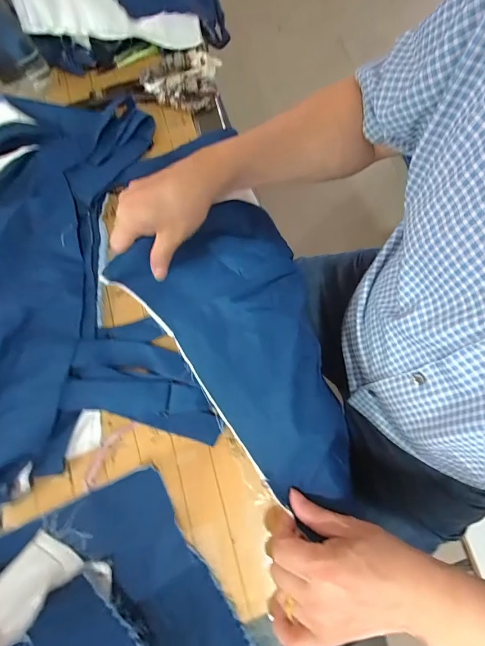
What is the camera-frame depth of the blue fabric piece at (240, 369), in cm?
35.7
